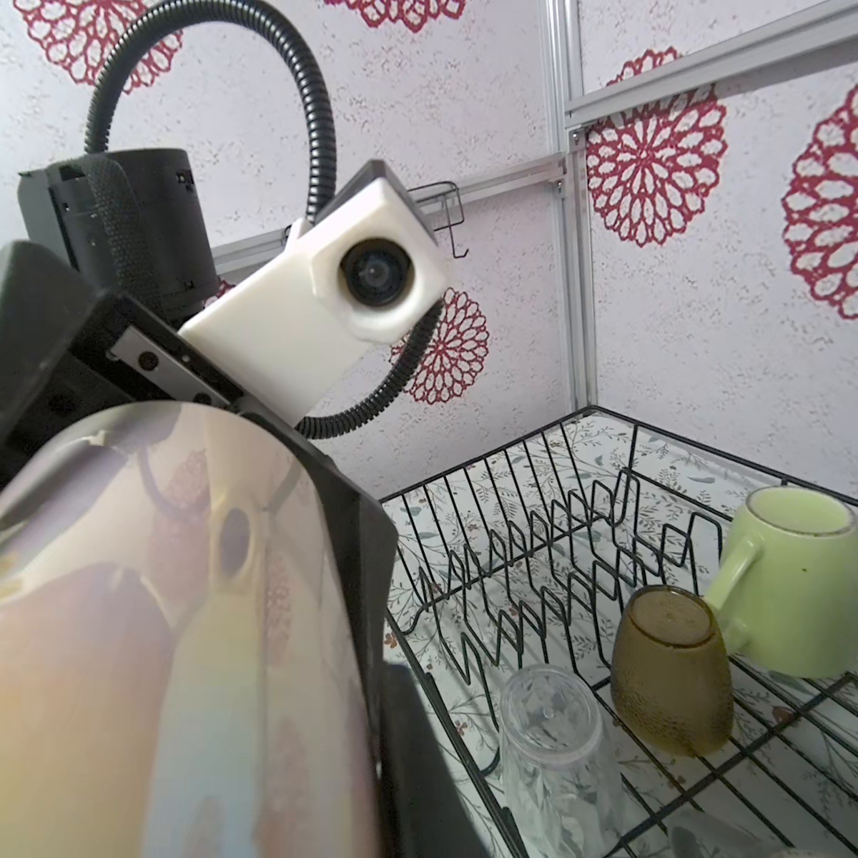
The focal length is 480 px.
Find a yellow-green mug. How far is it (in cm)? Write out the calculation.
Pixel: (786, 591)
Opposite edges: (770, 669), (814, 491)
Span in pixels = sqrt((814 - 770)^2 + (669 - 491)^2) = 183 px
True span: about 12.2 cm
Distance = focal length * true span / span in pixels = 480 * 12.2 / 183 = 32.0 cm
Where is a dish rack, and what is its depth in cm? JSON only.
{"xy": [590, 510], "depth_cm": 56.4}
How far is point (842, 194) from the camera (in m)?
0.44
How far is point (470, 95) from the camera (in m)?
0.65
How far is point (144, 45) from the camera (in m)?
0.17
